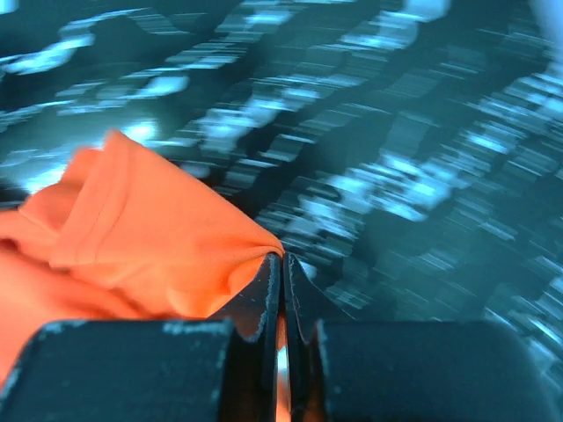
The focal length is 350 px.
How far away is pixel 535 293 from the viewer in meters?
0.332

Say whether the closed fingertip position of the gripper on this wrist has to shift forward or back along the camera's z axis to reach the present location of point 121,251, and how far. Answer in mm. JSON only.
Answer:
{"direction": "forward", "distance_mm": 38}

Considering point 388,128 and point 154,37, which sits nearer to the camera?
point 154,37

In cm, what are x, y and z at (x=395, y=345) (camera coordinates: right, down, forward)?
(1.0, 1.2, 3.2)

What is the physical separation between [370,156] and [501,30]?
0.165 meters

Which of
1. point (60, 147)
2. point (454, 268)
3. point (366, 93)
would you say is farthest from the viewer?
point (454, 268)

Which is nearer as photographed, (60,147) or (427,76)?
(60,147)

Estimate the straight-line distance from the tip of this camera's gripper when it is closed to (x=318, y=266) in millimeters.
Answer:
153

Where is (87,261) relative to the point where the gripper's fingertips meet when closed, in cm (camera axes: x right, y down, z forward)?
(-10.7, 0.7, 4.0)

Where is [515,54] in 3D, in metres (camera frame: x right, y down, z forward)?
(0.208, -0.144, 0.307)

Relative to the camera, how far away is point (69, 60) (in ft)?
0.836

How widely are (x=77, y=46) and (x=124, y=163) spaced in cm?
13.3

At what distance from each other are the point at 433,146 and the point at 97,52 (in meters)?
0.283

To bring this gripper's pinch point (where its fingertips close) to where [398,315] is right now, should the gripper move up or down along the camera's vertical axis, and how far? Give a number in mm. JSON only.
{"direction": "down", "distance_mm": 72}

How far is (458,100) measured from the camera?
30.3cm

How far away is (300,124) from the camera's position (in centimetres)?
28.4

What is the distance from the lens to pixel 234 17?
269mm

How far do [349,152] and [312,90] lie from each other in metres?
0.060

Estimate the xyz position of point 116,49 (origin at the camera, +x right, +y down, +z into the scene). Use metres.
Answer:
(-0.128, -0.126, 0.259)

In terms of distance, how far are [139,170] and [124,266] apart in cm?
5.4

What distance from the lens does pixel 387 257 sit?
30.6 cm

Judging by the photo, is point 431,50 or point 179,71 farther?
point 431,50

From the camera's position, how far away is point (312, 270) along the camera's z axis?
0.974 ft

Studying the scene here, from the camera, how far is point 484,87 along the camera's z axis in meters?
0.305

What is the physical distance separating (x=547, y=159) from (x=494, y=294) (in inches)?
5.40

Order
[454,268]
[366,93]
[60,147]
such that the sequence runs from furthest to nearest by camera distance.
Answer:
[454,268]
[366,93]
[60,147]

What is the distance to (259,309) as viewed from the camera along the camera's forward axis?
0.086 metres
